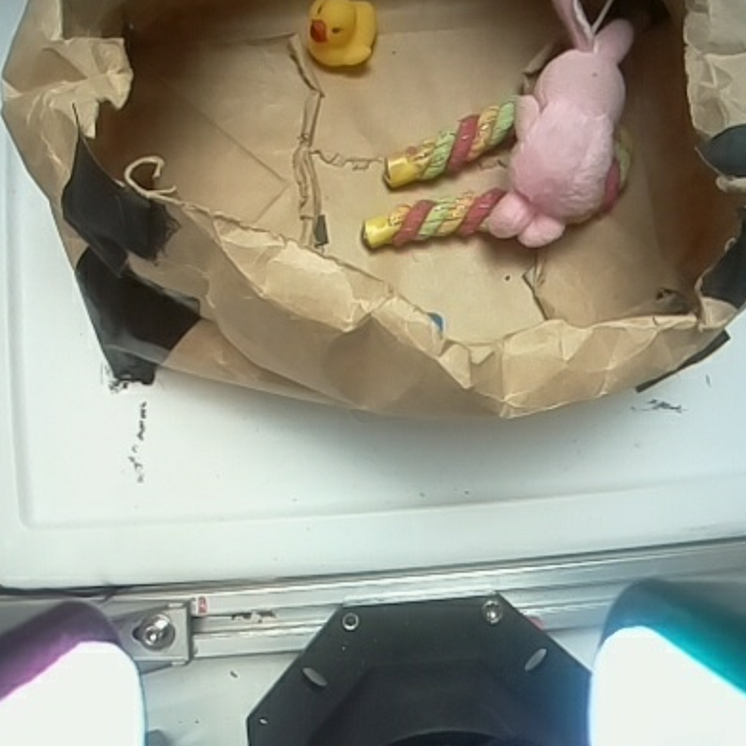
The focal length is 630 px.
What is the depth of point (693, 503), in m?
0.283
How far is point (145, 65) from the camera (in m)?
0.296
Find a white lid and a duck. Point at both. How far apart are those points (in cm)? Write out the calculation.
White lid: pixel (398, 467), depth ≈ 28.8 cm
Duck: pixel (339, 33), depth ≈ 29.1 cm
Gap across the image ≈ 20.7 cm
Depth gap = 29.1 - 28.8 = 0.3 cm
Total distance = √(gap across the image² + depth gap²) = √(20.7² + 0.3²) = 20.7 cm
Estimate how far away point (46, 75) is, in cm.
19.4
